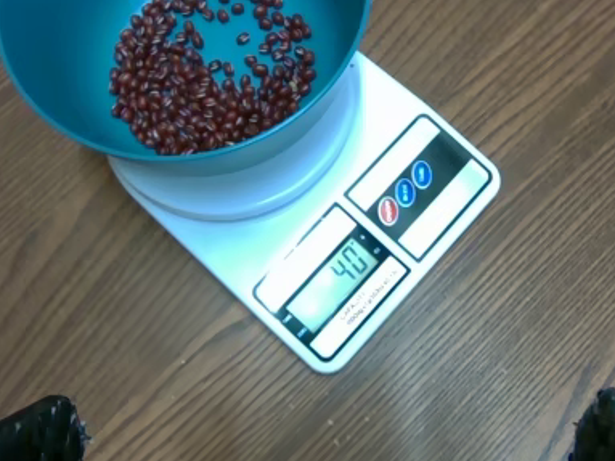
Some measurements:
Prompt: width check, the display vs 8mm: is it wider
Yes or no?
Response: yes

Prompt: How long does the display measure from end to end? Reply in plain English.
Response: About 51mm.

Prompt: Checking: how far is the display from my camera right now? Reply in plain English.
Response: Roughly 279mm.

